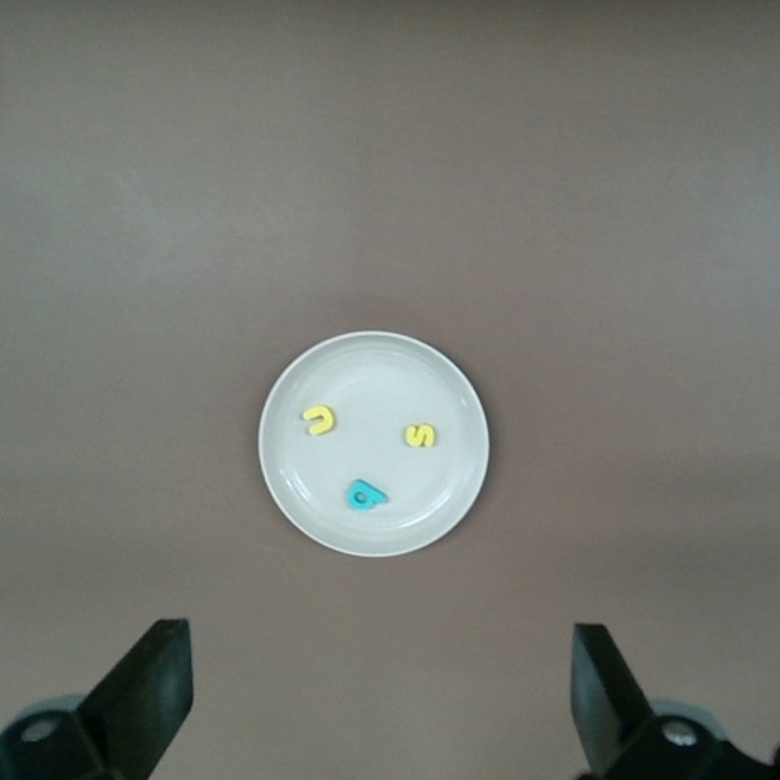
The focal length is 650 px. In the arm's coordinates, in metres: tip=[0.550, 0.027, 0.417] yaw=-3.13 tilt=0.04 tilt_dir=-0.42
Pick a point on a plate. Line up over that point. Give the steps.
Plate: at (371, 428)
Where the gripper would land: (429, 422)
Offset right in the picture ≈ -0.052 m
Offset up in the picture ≈ -0.005 m
Picture right, in the arm's axes = (cos(yaw), sin(yaw)) = (cos(-3.13), sin(-3.13)) = (-1.000, -0.012)
Picture up, in the arm's axes = (-sin(yaw), cos(yaw)) = (0.012, -1.000)
Move = offset right * picture right + offset up * picture up = -0.052 * (-1.000, -0.012) + (-0.005) * (0.012, -1.000) = (0.052, 0.006) m
Goal = tip + move = (0.550, 0.027) + (0.052, 0.006) = (0.602, 0.033) m
Distance to move = sqrt(0.052^2 + 0.006^2) = 0.052 m
Already lined up (within 0.02 m)? 0.052 >= 0.02, so no
